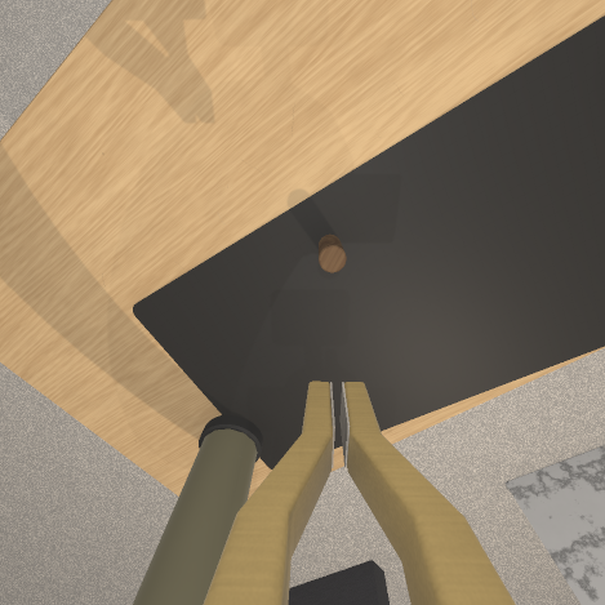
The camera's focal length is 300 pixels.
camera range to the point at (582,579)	980 mm
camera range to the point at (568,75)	259 mm
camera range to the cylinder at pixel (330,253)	260 mm
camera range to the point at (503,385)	375 mm
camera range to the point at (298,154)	291 mm
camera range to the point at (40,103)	287 mm
